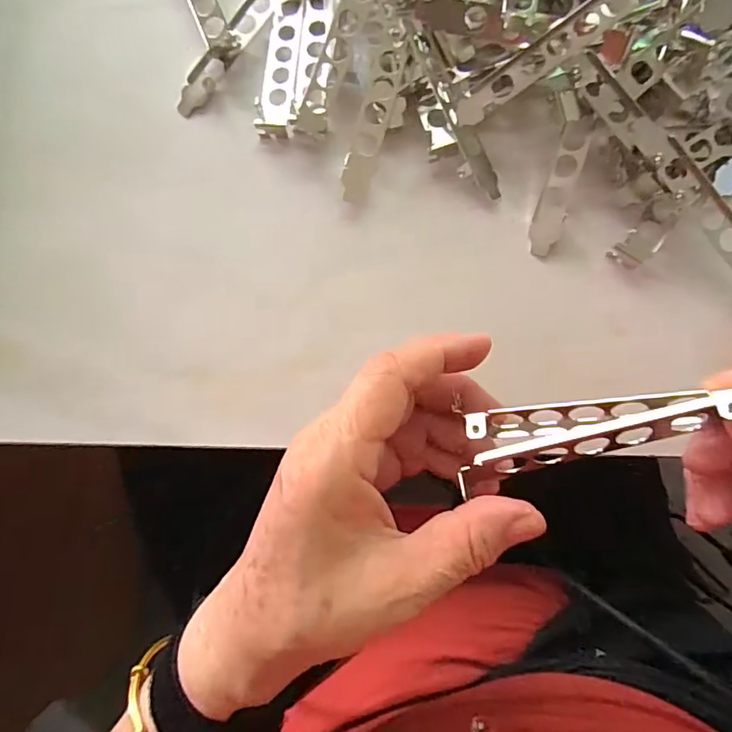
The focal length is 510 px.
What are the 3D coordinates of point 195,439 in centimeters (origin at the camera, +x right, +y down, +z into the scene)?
(-9.9, 4.2, 30.0)

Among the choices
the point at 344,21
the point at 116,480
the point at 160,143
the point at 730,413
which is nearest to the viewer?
the point at 730,413

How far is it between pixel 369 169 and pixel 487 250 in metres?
0.087

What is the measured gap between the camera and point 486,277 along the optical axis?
301mm

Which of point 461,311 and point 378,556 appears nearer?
point 378,556

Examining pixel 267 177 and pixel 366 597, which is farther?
pixel 267 177

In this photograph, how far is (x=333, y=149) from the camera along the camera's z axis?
0.310 m

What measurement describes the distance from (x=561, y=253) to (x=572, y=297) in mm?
27

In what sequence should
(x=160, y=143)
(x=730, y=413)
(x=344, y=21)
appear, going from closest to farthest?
(x=730, y=413) < (x=344, y=21) < (x=160, y=143)

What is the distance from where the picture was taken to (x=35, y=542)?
2.086 feet

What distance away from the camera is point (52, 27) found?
1.087 ft

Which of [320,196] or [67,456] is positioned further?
[67,456]

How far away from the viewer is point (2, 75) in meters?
0.329

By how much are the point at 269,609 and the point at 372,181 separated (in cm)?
23.3

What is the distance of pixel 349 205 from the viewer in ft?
0.997

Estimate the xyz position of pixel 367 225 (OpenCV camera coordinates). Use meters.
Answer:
(0.001, -0.085, 0.303)

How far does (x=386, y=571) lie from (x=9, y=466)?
592 millimetres

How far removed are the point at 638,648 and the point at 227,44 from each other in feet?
1.440

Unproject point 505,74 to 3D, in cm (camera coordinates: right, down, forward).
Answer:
(8.0, -16.8, 28.3)

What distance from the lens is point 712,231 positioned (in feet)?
0.919

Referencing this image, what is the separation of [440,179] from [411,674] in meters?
0.304

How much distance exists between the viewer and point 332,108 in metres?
0.304

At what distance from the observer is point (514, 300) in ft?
0.985
